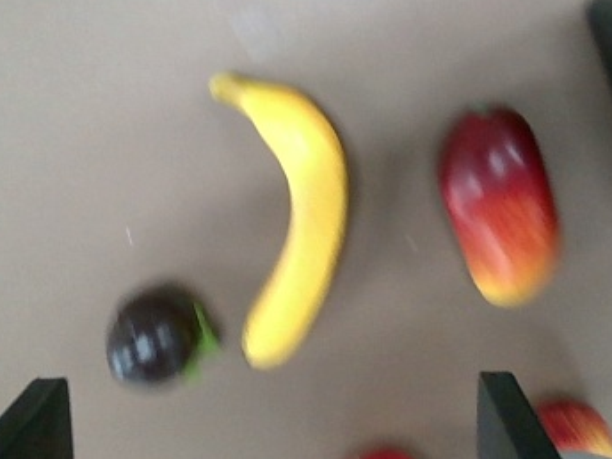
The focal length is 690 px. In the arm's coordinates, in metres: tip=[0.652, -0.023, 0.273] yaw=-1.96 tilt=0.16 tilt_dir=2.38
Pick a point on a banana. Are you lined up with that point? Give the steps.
Banana: pixel (294, 127)
Where the gripper would land: (330, 133)
Offset right in the picture ≈ -0.021 m
Offset up in the picture ≈ 0.006 m
Picture right, in the arm's axes = (cos(yaw), sin(yaw)) = (cos(-1.96), sin(-1.96)) = (-0.379, -0.925)
Picture up, in the arm's axes = (-sin(yaw), cos(yaw)) = (0.925, -0.379)
Move = offset right × picture right + offset up × picture up = -0.021 × (-0.379, -0.925) + 0.006 × (0.925, -0.379) = (0.014, 0.017) m
New position = tip + move = (0.652, -0.023) + (0.014, 0.017) = (0.666, -0.006) m
Length of the move = √(0.014² + 0.017²) = 0.022 m
Lined up (within 0.02 m)? 0.022 ≥ 0.02, so no
